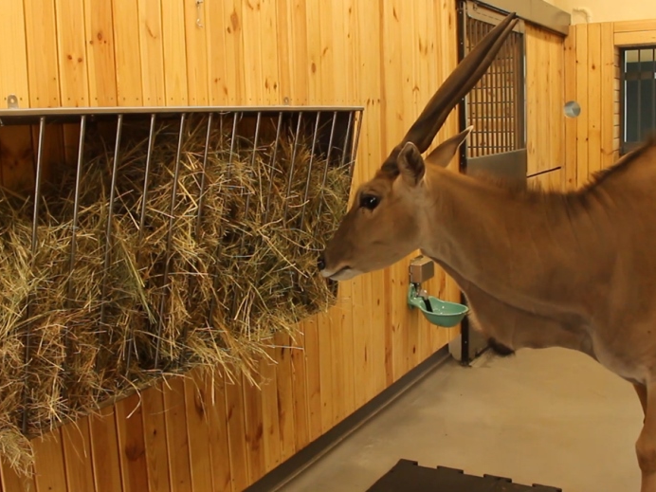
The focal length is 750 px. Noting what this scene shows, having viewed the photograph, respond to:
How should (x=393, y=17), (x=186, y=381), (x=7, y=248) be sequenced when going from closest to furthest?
(x=7, y=248) < (x=186, y=381) < (x=393, y=17)

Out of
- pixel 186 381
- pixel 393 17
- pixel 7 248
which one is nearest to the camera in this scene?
pixel 7 248

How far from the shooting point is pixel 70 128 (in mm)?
1833

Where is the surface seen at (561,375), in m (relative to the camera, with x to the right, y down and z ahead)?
(1.20, 0.67, 3.88)

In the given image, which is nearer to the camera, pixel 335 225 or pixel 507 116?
pixel 335 225

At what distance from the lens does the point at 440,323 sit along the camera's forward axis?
3.49 m

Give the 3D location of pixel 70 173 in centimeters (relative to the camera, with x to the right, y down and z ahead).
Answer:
(-61, -17, 177)

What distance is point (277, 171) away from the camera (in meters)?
2.18

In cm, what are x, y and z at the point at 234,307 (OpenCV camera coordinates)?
(-25, 16, 201)

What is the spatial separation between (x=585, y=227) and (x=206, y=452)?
4.28ft

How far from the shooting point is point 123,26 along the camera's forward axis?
1912 millimetres

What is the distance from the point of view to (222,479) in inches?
94.1

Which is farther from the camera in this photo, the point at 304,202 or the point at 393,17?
the point at 393,17

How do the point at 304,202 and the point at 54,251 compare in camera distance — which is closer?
the point at 54,251

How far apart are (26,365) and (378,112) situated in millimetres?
2002

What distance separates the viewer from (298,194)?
2.23 meters

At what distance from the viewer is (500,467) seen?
2.85m

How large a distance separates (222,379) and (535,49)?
3.59 metres

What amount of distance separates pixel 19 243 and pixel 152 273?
0.35 meters

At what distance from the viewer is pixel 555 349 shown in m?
4.39

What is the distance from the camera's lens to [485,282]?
6.99 ft

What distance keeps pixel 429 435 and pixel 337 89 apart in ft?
4.85

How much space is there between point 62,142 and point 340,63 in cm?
130
